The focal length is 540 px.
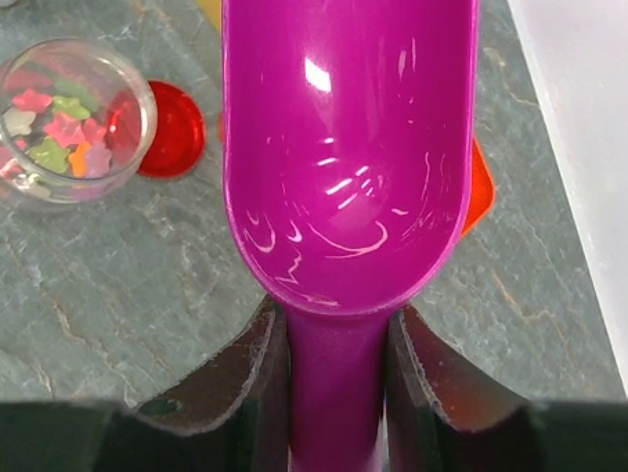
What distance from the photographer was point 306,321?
122mm

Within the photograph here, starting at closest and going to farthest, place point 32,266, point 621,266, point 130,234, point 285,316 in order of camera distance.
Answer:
point 285,316
point 32,266
point 130,234
point 621,266

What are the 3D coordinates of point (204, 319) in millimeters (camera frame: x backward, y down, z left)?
(-391, 59, 78)

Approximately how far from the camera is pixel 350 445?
0.128m

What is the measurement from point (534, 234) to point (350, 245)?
52.1 cm

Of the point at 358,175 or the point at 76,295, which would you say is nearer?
the point at 358,175

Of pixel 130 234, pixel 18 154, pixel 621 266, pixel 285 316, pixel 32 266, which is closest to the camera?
pixel 285 316

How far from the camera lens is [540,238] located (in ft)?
1.984

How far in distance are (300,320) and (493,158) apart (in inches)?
19.35

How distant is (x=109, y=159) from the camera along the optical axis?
345 millimetres

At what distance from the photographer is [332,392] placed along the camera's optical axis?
12.6 centimetres

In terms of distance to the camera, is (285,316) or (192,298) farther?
(192,298)

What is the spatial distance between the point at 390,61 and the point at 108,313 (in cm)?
28.6

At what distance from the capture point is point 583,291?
0.649 m

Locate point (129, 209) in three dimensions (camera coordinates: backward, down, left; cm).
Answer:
(-36.5, -1.8, 12.2)

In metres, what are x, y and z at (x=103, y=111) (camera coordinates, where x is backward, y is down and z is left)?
(-0.328, -0.074, 0.125)

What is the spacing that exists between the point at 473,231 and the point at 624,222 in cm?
21.2

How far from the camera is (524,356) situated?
1.914 ft

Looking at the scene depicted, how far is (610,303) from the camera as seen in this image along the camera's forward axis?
2.194ft

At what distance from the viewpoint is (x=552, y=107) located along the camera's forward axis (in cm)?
61.3

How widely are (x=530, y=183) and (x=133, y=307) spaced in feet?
1.462

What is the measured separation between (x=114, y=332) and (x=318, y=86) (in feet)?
0.911

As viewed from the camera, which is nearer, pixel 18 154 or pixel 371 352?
pixel 371 352
